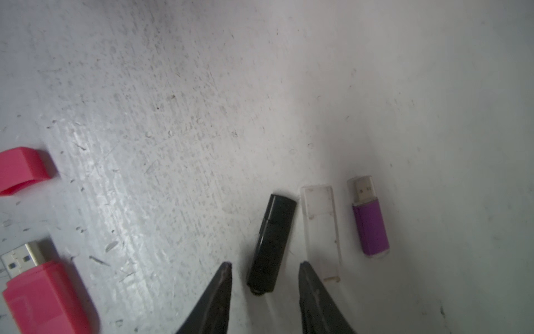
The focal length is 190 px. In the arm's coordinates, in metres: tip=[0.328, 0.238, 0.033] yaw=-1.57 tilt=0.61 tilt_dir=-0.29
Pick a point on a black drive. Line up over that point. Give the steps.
Black drive: at (272, 243)
Going straight down, the gripper lands at: (262, 263)
Error right in the picture: about 0.005 m
Error up in the picture: about 0.010 m
Picture right, in the arm's axes = (cos(yaw), sin(yaw)) = (cos(-1.57), sin(-1.57)) = (0.001, -1.000)
Picture up, in the arm's axes = (-sin(yaw), cos(yaw)) = (1.000, 0.001)
Move = error right * picture right + error up * picture up = 0.005 * (0.001, -1.000) + 0.010 * (1.000, 0.001) = (0.010, -0.005) m
Target = tip + move = (0.328, 0.238) + (0.010, -0.005) = (0.338, 0.233) m
Length of the move = sqrt(0.010^2 + (-0.005)^2) = 0.011 m
Lined up before moving (within 0.02 m)? 0.011 < 0.02, so yes
